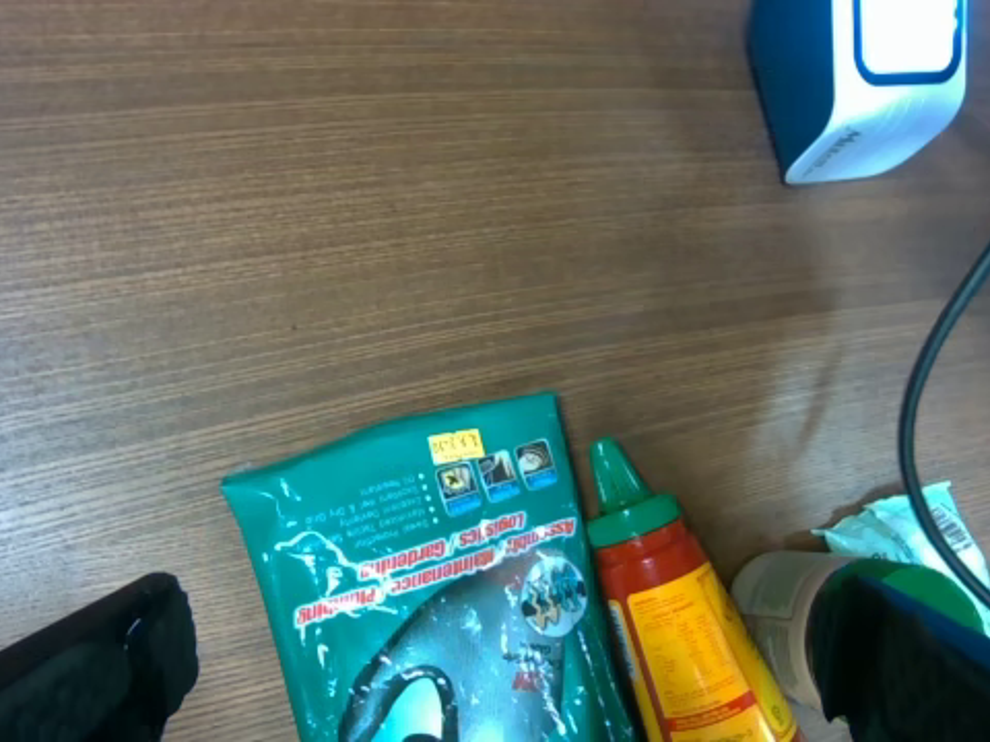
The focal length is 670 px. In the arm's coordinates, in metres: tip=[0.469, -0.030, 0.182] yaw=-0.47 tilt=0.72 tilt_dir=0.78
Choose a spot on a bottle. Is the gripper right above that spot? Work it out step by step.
Bottle: at (710, 699)
Where the gripper would land: (389, 551)
Gap right in the picture ≈ 0.119 m
Gap up in the picture ≈ -0.054 m
Picture right, in the arm's axes = (cos(yaw), sin(yaw)) = (cos(-0.47), sin(-0.47)) = (0.892, -0.453)
Picture up, in the arm's axes = (-sin(yaw), cos(yaw)) = (0.453, 0.892)
Move = gap right * picture right + gap up * picture up = 0.119 * (0.892, -0.453) + (-0.054) * (0.453, 0.892) = (0.082, -0.102) m
Target = tip + move = (0.469, -0.030) + (0.082, -0.102) = (0.551, -0.132) m
Distance to move = sqrt(0.082^2 + (-0.102)^2) = 0.131 m
Lined up (within 0.02 m)? 0.131 >= 0.02, so no
